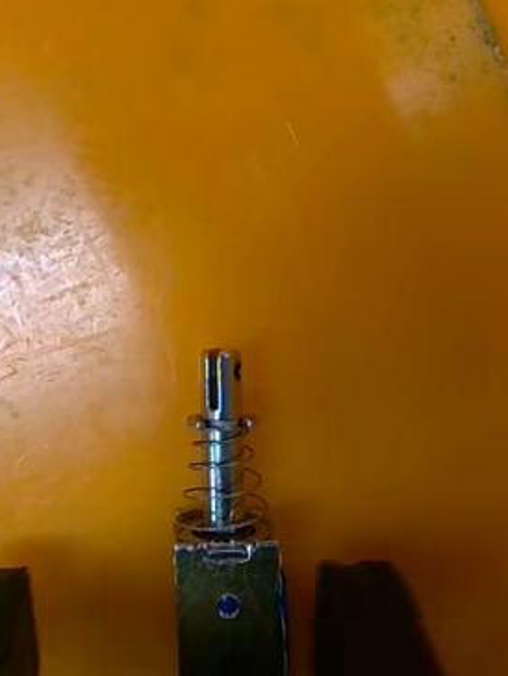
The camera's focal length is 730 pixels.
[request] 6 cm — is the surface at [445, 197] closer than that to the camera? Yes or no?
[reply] no
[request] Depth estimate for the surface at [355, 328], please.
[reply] 11.1 cm
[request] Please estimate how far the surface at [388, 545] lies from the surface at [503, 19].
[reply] 7.9 cm
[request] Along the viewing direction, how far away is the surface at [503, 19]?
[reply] 10.6 cm
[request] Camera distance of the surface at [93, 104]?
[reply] 10.4 cm
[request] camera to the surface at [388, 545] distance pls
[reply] 11.5 cm
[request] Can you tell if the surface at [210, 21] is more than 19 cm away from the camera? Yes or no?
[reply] no
